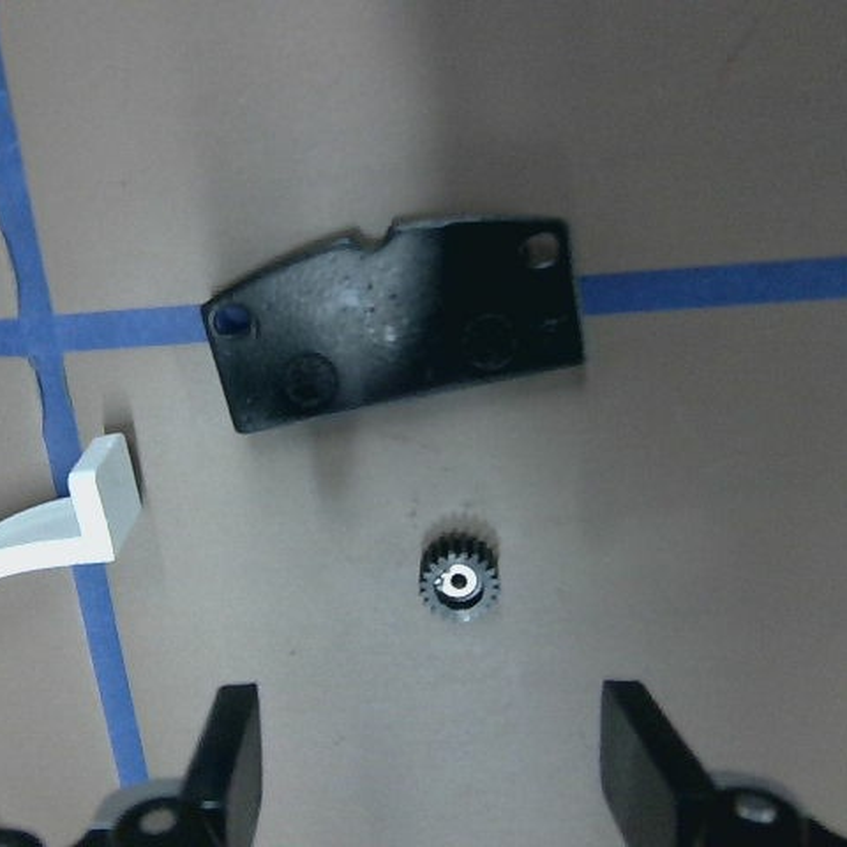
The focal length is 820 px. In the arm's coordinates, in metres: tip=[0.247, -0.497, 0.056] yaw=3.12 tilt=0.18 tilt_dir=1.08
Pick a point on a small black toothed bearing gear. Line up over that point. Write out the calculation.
Small black toothed bearing gear: pixel (459, 586)
Going straight down, the gripper lands at: (430, 577)
Gap right in the picture ≈ 0.007 m
Gap up in the picture ≈ -0.004 m
Picture right, in the arm's axes = (cos(yaw), sin(yaw)) = (cos(3.12), sin(3.12)) = (-1.000, 0.022)
Picture up, in the arm's axes = (-sin(yaw), cos(yaw)) = (-0.022, -1.000)
Move = gap right * picture right + gap up * picture up = 0.007 * (-1.000, 0.022) + (-0.004) * (-0.022, -1.000) = (-0.007, 0.004) m
New position = tip + move = (0.247, -0.497) + (-0.007, 0.004) = (0.240, -0.493) m
Length of the move = sqrt((-0.007)^2 + 0.004^2) = 0.008 m
Already lined up (within 0.02 m)? 0.008 < 0.02, so yes
